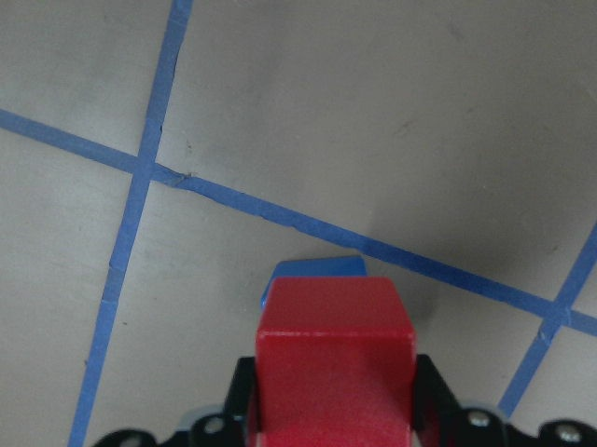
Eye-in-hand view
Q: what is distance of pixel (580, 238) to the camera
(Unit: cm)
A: 22.4
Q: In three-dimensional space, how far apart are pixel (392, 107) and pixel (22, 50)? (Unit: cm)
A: 19.4
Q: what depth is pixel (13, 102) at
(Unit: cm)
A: 23.3
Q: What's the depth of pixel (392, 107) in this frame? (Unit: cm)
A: 21.7
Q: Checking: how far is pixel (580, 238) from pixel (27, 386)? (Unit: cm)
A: 33.9
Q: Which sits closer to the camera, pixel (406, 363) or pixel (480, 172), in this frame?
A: pixel (406, 363)
